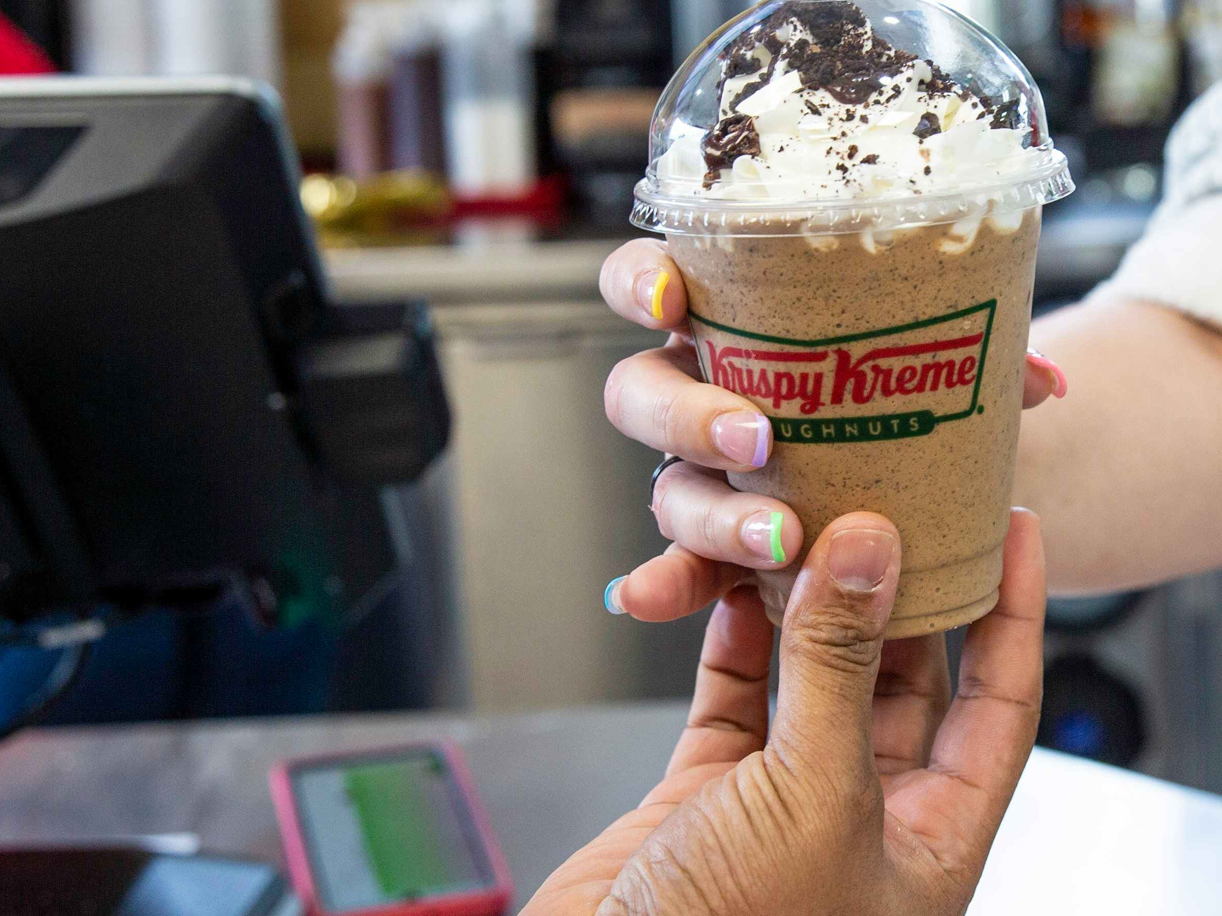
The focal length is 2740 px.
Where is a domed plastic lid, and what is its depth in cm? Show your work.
Pixel: (847, 120)
Endpoints: (651, 130), (1042, 110)
Span in pixels = √((1042 - 651)² + (130 - 110)²) = 392 px
True span ≈ 9.1 cm
Depth = focal length · true span / span in pixels = 2740 · 9.1 / 392 = 63.6 cm
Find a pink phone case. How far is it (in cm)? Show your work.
Pixel: (405, 911)
Endpoints: (274, 813), (513, 895)
Span in pixels = √((513 - 274)² + (895 - 813)²) = 253 px
True span ≈ 8.5 cm
Depth = focal length · true span / span in pixels = 2740 · 8.5 / 253 = 92.1 cm
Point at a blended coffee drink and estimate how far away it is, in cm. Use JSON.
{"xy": [865, 264], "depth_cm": 61.6}
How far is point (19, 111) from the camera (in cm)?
83.0
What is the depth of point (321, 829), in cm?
98.2
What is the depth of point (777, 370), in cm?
62.6
